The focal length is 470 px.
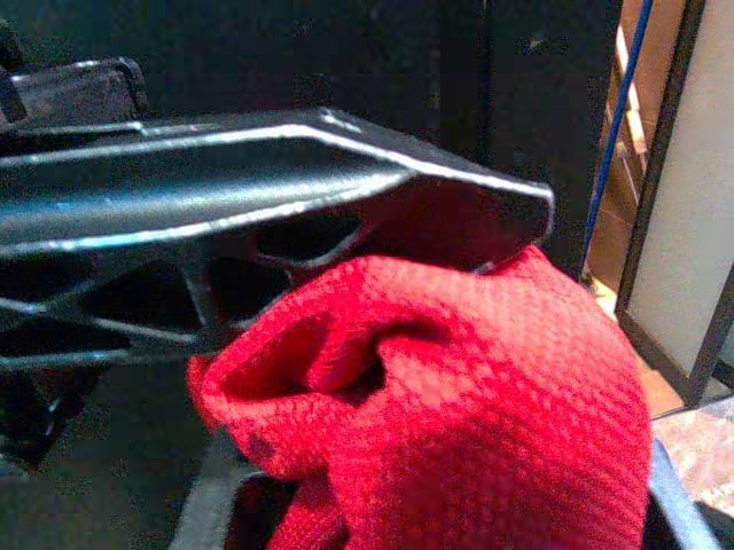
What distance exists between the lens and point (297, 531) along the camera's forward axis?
0.06 m

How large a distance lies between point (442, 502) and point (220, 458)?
0.102ft

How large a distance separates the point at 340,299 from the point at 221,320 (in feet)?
0.06

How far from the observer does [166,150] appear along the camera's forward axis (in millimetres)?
60

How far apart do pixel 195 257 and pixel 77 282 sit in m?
0.02

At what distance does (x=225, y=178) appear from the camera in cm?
6.1

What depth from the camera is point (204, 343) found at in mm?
64

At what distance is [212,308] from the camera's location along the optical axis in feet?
0.20

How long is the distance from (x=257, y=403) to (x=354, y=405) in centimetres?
1.4

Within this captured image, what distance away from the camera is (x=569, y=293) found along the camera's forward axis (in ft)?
0.21

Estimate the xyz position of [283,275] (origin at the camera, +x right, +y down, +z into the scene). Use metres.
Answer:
(-0.012, 0.001, 0.064)

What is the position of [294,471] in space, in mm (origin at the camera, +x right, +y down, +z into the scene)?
(-10, 27, 61)

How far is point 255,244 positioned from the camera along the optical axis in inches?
2.38

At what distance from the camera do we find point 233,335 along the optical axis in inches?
2.49

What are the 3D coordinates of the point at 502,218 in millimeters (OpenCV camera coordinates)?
(19, -7, 64)

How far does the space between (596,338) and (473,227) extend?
0.84 inches

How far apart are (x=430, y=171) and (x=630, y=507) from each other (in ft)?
0.16

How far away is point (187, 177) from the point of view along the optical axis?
0.06 meters
